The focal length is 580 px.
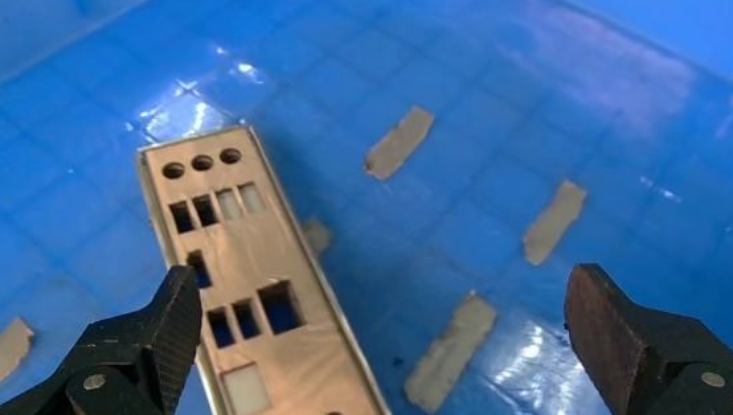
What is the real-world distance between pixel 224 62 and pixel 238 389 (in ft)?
0.58

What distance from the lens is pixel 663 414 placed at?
0.09 meters

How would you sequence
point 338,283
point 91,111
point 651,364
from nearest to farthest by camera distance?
point 651,364
point 338,283
point 91,111

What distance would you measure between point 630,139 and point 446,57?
0.10 meters

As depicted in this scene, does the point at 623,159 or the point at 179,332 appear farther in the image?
the point at 623,159

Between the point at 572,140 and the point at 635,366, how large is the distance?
0.17 metres

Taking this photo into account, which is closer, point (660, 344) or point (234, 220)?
point (660, 344)

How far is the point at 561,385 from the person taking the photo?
19.6cm

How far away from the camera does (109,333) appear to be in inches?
4.63

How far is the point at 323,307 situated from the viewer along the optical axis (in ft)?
0.62

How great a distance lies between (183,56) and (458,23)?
0.15m

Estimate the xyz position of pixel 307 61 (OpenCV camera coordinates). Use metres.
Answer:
(-0.030, -0.073, 0.292)

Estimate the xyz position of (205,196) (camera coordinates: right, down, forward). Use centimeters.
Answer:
(-6.0, -0.4, 21.2)

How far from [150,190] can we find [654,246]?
20.0 cm

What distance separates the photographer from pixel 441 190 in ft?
0.81

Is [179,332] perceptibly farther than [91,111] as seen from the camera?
No

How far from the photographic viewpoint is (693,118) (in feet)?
0.94

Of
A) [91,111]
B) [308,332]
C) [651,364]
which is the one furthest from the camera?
[91,111]

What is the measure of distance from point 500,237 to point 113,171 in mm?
163

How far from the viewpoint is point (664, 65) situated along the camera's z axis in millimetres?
307

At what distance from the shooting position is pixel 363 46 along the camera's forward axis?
0.30m

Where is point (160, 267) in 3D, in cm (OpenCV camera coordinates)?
(-7.7, 2.3, 21.1)

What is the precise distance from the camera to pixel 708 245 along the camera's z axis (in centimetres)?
23.9
